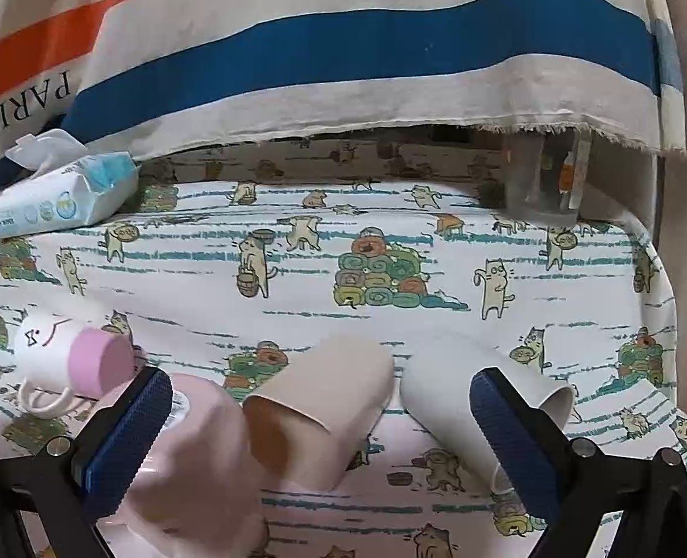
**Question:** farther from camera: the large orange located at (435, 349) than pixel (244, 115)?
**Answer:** I can't tell, because I don't see any large orange.

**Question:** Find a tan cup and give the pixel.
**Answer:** (322, 414)

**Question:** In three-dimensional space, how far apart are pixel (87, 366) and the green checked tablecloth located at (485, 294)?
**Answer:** I don't see the green checked tablecloth anywhere in the frame.

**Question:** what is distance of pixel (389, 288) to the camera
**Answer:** Depth: 11.3 inches.

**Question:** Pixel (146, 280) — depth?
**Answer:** Estimated at 11.1 inches.

